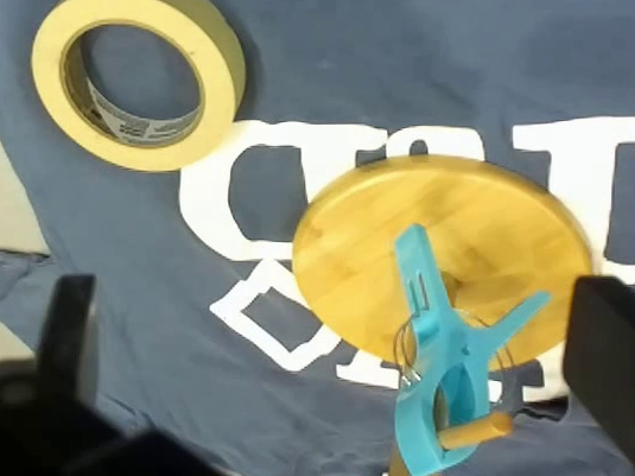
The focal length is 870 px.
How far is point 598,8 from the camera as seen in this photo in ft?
1.339

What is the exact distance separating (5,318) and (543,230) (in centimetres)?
39.0

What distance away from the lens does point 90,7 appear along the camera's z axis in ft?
1.383

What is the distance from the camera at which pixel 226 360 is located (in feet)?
2.108

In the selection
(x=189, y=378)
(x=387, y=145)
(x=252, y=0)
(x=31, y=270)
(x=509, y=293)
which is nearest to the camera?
(x=252, y=0)

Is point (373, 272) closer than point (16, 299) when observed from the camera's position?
Yes

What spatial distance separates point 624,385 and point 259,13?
0.323 m

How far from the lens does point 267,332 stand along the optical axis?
61.1 centimetres

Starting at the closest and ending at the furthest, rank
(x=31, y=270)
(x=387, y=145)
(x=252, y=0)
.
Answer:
(x=252, y=0)
(x=387, y=145)
(x=31, y=270)

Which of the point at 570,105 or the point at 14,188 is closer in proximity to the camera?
the point at 570,105

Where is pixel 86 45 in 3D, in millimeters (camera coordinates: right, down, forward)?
(-128, -108, 469)

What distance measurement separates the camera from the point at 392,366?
0.609m

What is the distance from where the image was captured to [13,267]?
0.603 metres

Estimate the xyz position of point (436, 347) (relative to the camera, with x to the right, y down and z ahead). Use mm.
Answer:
(57, 54, 455)

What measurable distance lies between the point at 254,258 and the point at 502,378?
0.586 ft

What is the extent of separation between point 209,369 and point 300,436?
9.4cm

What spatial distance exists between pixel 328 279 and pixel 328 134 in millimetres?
100

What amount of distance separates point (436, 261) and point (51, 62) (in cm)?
24.3

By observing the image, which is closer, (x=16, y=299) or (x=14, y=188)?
(x=14, y=188)

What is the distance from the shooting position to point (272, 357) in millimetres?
631

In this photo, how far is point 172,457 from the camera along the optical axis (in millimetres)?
95

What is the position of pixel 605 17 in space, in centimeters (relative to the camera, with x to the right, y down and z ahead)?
(12.5, -9.8, 41.1)

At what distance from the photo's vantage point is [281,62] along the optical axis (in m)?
0.452
